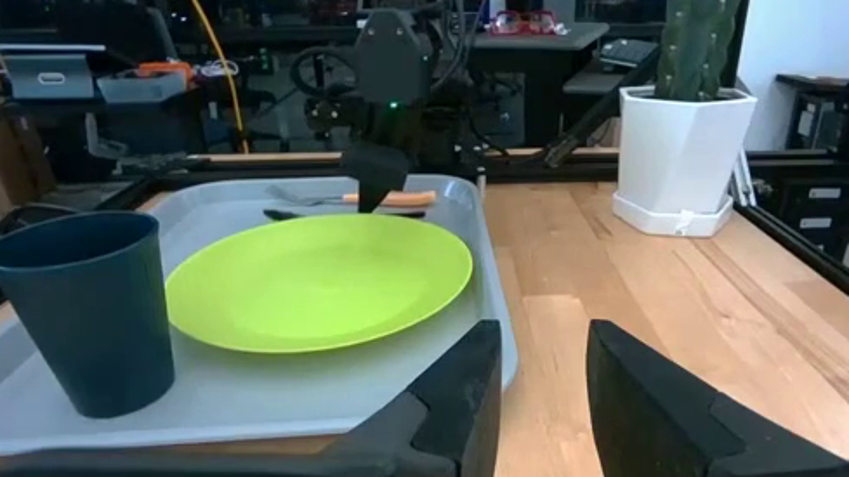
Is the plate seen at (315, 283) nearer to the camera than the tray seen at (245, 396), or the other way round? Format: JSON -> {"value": "tray"}
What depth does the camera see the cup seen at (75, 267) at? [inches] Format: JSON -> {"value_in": 11.1}
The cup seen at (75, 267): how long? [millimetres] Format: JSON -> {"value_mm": 119}
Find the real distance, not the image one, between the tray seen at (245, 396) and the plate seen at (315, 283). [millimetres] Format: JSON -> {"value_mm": 144}
